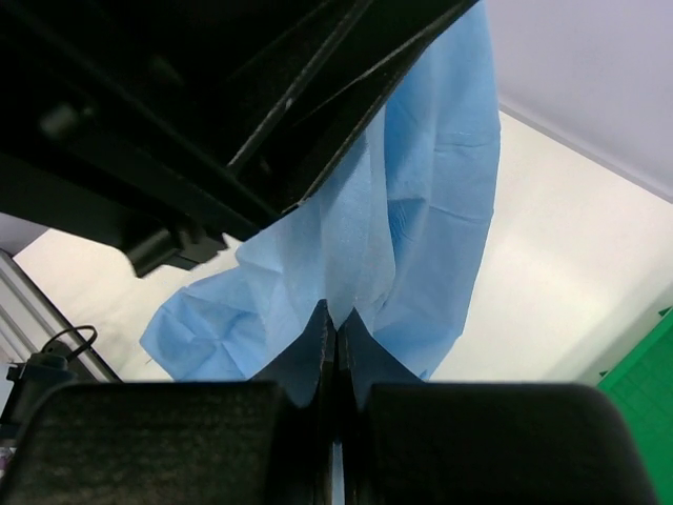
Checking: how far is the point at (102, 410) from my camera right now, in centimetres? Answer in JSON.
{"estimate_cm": 3.2}

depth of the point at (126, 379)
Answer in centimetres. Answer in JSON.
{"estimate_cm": 53.0}

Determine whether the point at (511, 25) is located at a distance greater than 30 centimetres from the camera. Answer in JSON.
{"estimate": true}

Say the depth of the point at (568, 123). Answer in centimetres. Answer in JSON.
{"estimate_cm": 66.5}

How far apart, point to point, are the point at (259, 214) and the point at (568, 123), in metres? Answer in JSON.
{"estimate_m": 0.730}

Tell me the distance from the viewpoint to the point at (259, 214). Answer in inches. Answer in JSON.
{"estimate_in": 3.2}

